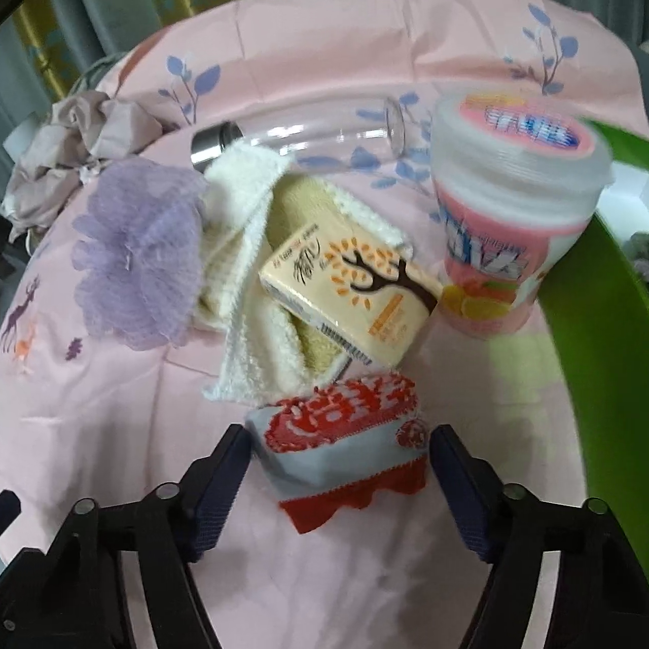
**Question:** With respect to the camera, is the small red-and-white soft pouch moved farther or closer when it's brought to the metal cap at x=214, y=145?
**Answer:** farther

**Question:** Across the image, toward the pink-and-white plastic cup, which way does the metal cap at x=214, y=145 need to go? Left or right?
**Answer:** right

**Question:** In the photo, is the metal cap at x=214, y=145 further right or further left than the small red-and-white soft pouch?
**Answer:** left

**Question:** The small red-and-white soft pouch stays where it is. Does the pink-and-white plastic cup need to move up or down in the image to get there?
**Answer:** down

**Question:** The cream towel at x=251, y=324 stays put; if you carried the tissue pack there, would you move it right or left across the image?
**Answer:** left

**Question:** in the picture, is the tissue pack down or up relative to the metal cap at x=214, y=145?
**Answer:** down

**Question:** Which way, closer to the camera or farther from it, must the cream towel at x=251, y=324 be carried to arrive at the pink-and-white plastic cup?
**Answer:** closer

**Question:** Does moving the pink-and-white plastic cup to where the tissue pack is mean moving it farther from the camera or closer to the camera?
**Answer:** farther

